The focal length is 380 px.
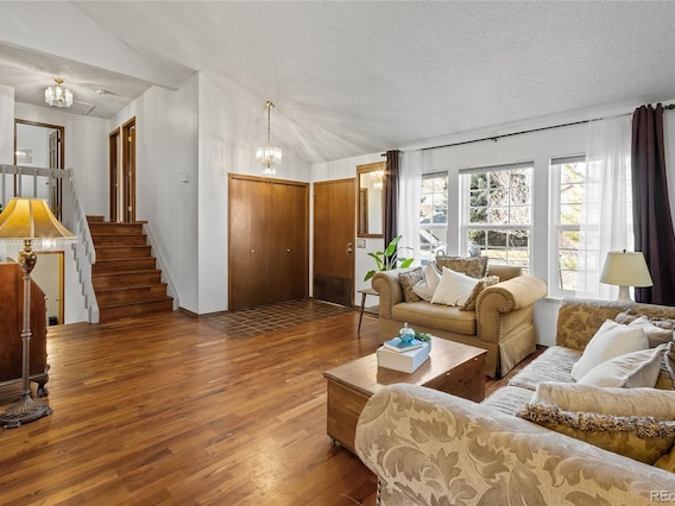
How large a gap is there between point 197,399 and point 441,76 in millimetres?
3347

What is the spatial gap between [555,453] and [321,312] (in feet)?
15.0

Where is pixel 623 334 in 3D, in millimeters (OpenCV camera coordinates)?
(1340, 381, 1728)

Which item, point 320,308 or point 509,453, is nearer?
point 509,453

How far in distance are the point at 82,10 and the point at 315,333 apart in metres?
4.79

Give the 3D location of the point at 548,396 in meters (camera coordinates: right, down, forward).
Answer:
(0.60, 0.41, 1.05)

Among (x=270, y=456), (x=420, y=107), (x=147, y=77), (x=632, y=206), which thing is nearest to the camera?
(x=270, y=456)

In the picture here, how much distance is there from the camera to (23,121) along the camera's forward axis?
6.72m

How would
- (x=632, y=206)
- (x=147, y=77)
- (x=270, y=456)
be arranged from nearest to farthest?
(x=270, y=456) < (x=632, y=206) < (x=147, y=77)

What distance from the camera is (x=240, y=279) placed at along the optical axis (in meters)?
5.51

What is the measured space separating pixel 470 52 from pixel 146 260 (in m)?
5.15

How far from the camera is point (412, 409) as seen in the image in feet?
3.37

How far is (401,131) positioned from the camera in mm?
4579

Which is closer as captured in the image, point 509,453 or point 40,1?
point 509,453

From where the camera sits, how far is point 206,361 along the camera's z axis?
3.38 metres

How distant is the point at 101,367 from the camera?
3229 mm

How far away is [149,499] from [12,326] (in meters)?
1.73

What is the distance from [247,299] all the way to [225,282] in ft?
1.55

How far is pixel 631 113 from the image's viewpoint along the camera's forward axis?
123 inches

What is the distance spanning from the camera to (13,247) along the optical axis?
16.5ft

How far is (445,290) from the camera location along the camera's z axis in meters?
3.56

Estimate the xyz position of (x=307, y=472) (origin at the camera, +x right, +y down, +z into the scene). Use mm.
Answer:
(-146, 1070, 1839)

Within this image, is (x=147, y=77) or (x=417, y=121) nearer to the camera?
(x=417, y=121)
